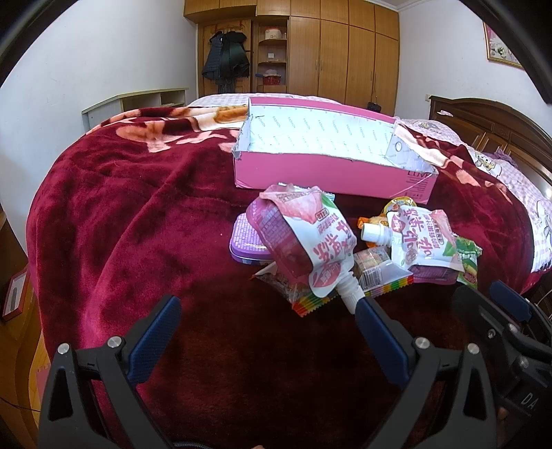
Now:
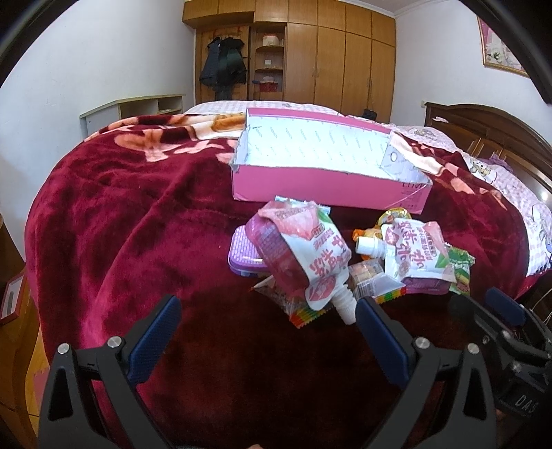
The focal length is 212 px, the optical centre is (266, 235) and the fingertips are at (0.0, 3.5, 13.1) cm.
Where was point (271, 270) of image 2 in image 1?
[273, 256]
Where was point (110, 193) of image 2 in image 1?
[111, 183]
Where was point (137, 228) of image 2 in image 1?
[137, 216]
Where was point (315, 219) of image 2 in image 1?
[319, 203]
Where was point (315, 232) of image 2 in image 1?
[319, 216]
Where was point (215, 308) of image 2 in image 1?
[215, 298]
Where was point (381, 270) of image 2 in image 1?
[388, 258]
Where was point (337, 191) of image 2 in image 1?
[341, 179]
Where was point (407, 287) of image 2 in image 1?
[414, 276]
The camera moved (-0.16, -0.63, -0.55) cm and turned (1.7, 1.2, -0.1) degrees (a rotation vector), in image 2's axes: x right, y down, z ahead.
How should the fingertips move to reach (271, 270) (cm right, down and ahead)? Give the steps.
Same point in image 1: (273, 256)
Lens distortion: small
With the camera's turn undone = (273, 256) rotated by (-1.7, -1.2, 0.1) degrees = (269, 262)
Shift in y = 262 − 270 = -8 px, too small to triangulate
Depth ≈ 13.2 cm
Right of the camera = (x − centre x) × depth / focal length = (271 − 266) × 13.2 / 212 = 0.3 cm
Down from the camera = (y − centre y) × depth / focal length = (270 − 235) × 13.2 / 212 = 2.2 cm
Offset = (right, down, depth) − fingertips = (0.3, 2.2, 13.2) − (0.0, 3.5, 13.1) = (0.3, -1.3, 0.1) cm
Would the fingertips close on that exact spot? maybe
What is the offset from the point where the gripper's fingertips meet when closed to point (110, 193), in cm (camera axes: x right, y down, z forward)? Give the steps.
Same point in image 1: (111, 183)
Lens distortion: too large to triangulate
Depth ≈ 21.8 cm
Right of the camera ≈ -20.5 cm
Down from the camera ≈ -5.6 cm
Offset = (right, down, depth) − fingertips = (-20.5, -5.6, 21.8) − (0.0, 3.5, 13.1) = (-20.5, -9.1, 8.7) cm
Would the fingertips close on that exact spot? no
